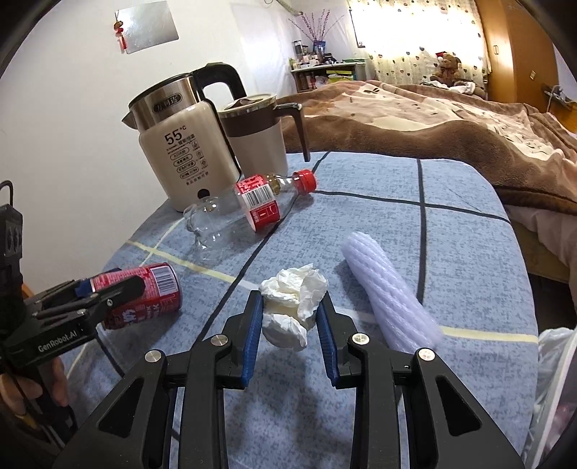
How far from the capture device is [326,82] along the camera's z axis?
1.909 meters

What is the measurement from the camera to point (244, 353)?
7.3 centimetres

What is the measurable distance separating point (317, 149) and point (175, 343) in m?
0.488

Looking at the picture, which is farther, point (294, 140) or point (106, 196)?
point (106, 196)

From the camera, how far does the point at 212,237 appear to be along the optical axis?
10.64 inches

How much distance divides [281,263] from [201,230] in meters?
0.091

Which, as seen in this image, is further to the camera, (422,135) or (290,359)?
(422,135)

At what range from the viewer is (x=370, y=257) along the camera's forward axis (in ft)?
0.523

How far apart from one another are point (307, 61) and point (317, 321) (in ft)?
8.699

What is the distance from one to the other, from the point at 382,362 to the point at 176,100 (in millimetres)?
363

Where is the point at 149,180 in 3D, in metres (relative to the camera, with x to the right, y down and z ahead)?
(-0.789, -0.355, 1.059)

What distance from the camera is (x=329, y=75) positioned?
6.001ft

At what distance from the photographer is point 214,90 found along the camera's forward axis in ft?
4.070

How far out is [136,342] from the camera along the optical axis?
179mm

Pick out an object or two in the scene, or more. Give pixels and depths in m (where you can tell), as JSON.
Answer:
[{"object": "clear plastic bottle", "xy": [238, 213]}, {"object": "crumpled white tissue", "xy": [292, 303], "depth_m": 0.104}, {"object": "plush brown blanket", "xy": [415, 123], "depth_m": 0.553}, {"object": "translucent plastic bag", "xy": [552, 379]}, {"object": "pale lilac foam net sleeve", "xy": [390, 292]}]

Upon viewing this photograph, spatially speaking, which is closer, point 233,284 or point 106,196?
point 233,284

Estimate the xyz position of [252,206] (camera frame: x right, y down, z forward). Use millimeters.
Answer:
(-36, -38, 226)

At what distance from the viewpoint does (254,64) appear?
1.454 m
